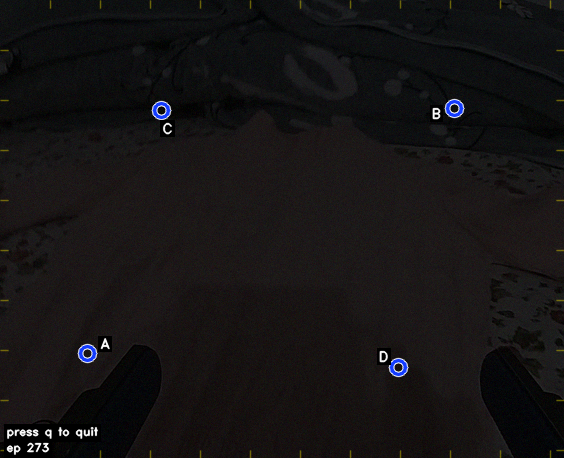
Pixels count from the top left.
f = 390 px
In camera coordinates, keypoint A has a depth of 21cm.
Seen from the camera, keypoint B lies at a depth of 44cm.
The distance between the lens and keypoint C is 57cm.
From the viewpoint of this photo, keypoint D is 21cm away.
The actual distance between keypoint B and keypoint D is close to 36cm.
